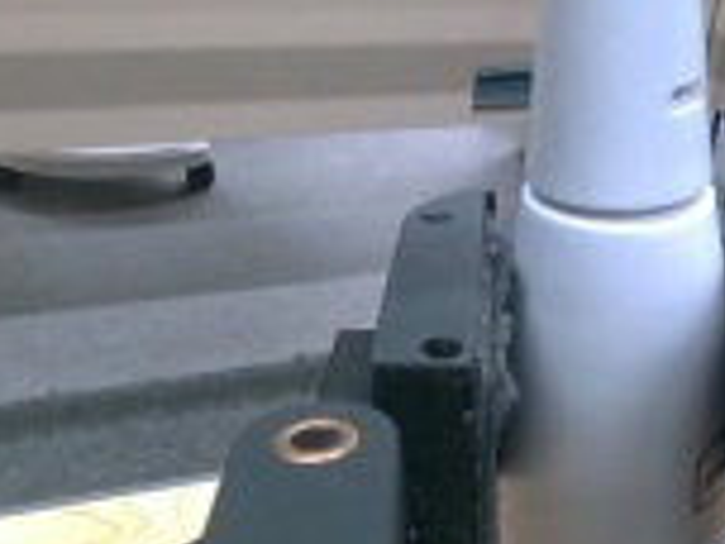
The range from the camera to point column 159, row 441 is one hundred thirty-two centimetres.
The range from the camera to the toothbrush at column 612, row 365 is nine centimetres.
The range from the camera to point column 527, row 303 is nine centimetres.
